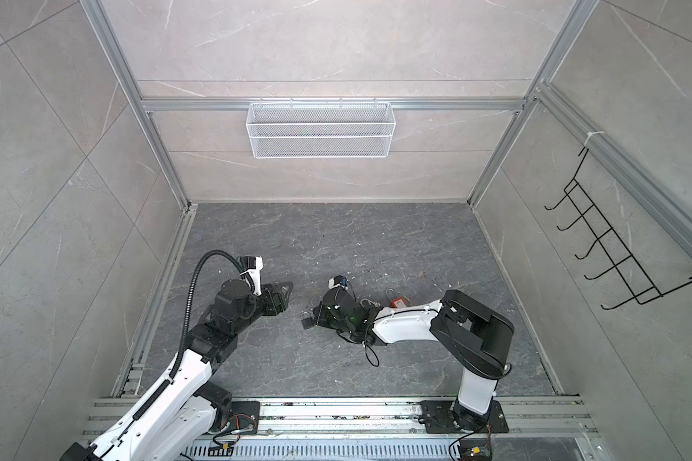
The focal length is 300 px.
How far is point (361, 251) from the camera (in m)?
1.08
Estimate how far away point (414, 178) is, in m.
1.19
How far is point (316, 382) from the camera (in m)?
0.81
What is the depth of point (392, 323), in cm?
61.5
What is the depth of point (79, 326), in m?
0.73
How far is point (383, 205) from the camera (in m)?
1.22
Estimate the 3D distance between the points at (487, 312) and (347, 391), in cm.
45.3
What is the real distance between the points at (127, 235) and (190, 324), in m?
0.51
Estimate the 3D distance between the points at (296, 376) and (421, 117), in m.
0.88
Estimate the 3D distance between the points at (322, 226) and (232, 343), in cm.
64.1
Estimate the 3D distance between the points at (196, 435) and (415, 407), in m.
0.52
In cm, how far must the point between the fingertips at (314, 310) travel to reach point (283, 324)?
10.1
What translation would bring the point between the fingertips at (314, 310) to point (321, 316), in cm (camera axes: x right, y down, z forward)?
2.1, -1.4, -10.3
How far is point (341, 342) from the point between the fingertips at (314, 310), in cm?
11.9
